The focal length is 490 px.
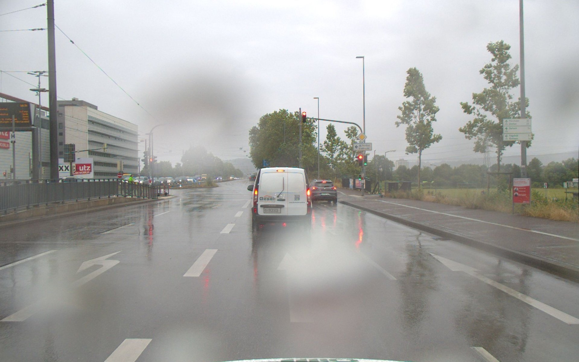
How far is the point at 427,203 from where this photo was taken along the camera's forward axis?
24.8 m

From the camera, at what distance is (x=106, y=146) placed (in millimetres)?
67425

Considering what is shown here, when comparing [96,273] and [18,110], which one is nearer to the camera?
[96,273]

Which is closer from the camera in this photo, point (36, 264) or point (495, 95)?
point (36, 264)

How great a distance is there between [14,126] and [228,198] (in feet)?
26.0

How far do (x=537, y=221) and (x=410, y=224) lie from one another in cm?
381

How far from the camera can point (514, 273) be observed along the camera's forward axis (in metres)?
7.89

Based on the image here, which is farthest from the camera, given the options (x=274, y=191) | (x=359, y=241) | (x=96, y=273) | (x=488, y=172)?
(x=359, y=241)

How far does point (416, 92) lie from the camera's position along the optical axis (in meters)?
33.0

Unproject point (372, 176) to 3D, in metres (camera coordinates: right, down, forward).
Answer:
(6.40, -0.15, 39.72)

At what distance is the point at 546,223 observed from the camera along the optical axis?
13.8 metres

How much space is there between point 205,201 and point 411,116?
3743cm

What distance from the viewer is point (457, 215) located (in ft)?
58.7

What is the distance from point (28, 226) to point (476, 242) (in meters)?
13.0

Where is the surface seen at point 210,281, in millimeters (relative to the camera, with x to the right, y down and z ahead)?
(-1245, 1460, 7242)

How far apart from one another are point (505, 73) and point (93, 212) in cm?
1923

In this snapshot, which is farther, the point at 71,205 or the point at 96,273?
the point at 71,205

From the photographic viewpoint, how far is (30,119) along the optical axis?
57.3 ft

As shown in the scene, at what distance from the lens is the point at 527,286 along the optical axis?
6.94 metres

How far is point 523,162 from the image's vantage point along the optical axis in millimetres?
17461

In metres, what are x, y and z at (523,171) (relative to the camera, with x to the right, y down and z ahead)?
(8.22, -0.24, 17.47)

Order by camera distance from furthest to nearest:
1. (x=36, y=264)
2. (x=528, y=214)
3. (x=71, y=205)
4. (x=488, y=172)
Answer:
(x=488, y=172) > (x=71, y=205) > (x=528, y=214) > (x=36, y=264)

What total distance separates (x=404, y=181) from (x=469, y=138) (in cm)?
1813
